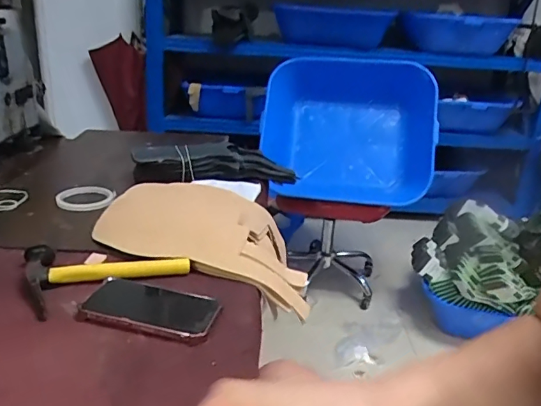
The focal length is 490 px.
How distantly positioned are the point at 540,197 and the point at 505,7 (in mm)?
997

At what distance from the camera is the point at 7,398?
0.43 metres

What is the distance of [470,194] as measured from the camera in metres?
2.52

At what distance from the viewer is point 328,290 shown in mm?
1858

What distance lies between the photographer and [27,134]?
1.01 metres

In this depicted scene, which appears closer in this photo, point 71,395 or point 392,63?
point 71,395

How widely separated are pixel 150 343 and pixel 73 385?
89 mm

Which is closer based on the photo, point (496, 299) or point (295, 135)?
point (496, 299)

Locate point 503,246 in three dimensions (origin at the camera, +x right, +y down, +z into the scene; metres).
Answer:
(0.749, 0.140, 1.576)

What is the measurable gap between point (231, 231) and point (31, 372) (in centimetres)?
32.1

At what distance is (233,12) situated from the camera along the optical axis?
7.050 ft

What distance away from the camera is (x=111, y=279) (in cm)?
60.1

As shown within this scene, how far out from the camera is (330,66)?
185.6 cm

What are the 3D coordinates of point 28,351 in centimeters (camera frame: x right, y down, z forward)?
(-24.0, 14.7, 48.6)

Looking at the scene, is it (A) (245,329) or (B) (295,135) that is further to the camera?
(B) (295,135)

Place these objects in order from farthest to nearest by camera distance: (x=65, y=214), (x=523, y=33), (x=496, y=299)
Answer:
1. (x=523, y=33)
2. (x=496, y=299)
3. (x=65, y=214)

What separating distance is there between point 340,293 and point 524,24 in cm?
147.6

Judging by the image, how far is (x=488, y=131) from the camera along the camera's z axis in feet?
7.53

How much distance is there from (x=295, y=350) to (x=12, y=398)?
1194 mm

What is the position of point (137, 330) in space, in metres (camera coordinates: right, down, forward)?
(-0.142, 0.137, 0.526)

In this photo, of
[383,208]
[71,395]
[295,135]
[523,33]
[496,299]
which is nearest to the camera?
[71,395]

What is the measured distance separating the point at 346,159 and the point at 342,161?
0.045 feet

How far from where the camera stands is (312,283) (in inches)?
72.80
